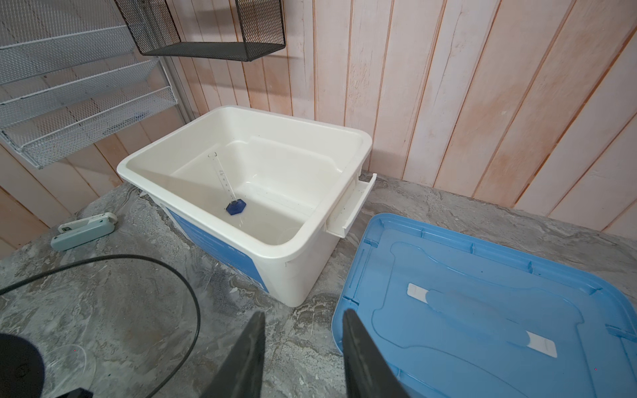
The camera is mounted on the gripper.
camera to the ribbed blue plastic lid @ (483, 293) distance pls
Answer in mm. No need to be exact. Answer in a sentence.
The z-distance from the camera to the ribbed blue plastic lid @ (483, 293) is 317 mm.
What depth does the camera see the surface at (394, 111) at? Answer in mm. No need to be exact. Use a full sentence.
The camera's distance to the surface at (394, 111) comes out to 442 mm.
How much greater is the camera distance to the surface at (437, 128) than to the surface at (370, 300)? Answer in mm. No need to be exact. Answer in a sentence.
Taking the surface at (370, 300) as the reference, the surface at (437, 128) is farther away by 94 mm.
